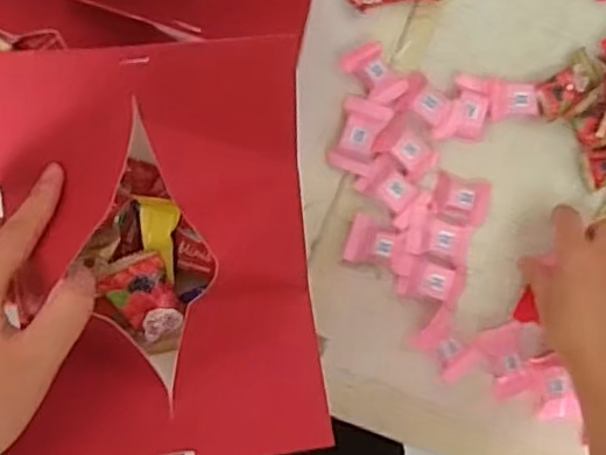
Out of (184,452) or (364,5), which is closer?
(184,452)

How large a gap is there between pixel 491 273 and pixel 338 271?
0.404 feet

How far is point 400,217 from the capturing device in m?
0.530

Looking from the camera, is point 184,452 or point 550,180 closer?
point 184,452

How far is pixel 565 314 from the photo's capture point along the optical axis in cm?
46.7

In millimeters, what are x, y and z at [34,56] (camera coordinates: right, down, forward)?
(-129, -83, 340)

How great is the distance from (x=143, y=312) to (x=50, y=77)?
125mm

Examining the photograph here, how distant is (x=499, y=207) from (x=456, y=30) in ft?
0.476

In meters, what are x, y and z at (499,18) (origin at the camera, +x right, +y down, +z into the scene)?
(0.159, -0.169, 0.543)

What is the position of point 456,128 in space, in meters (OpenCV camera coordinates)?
(0.119, -0.076, 0.526)

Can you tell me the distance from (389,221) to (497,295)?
0.360 ft

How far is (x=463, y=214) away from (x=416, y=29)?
5.82 inches

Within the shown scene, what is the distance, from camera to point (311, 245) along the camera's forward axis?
536 mm

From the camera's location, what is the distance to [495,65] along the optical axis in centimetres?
54.3

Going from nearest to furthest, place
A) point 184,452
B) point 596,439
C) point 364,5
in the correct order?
point 184,452, point 596,439, point 364,5

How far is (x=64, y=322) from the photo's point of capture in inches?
12.46

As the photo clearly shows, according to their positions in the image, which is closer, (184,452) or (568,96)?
(184,452)

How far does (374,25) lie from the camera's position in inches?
20.88

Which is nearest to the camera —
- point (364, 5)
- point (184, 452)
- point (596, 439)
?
point (184, 452)

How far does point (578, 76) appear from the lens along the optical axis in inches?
21.26

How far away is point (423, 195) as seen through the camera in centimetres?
53.1

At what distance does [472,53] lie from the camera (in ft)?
1.779

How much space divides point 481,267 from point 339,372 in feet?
0.453
